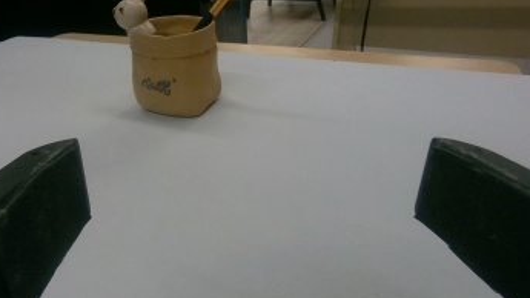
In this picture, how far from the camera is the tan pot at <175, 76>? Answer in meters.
That's 0.289 meters.
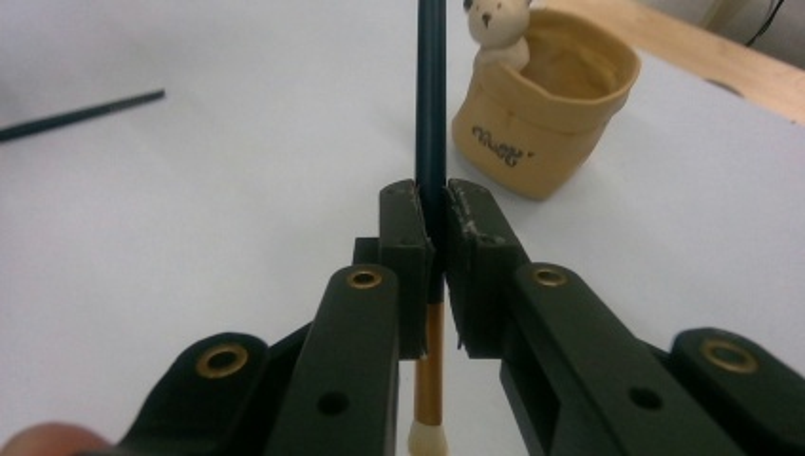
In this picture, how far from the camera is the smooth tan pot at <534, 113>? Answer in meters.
That's 0.196 meters.
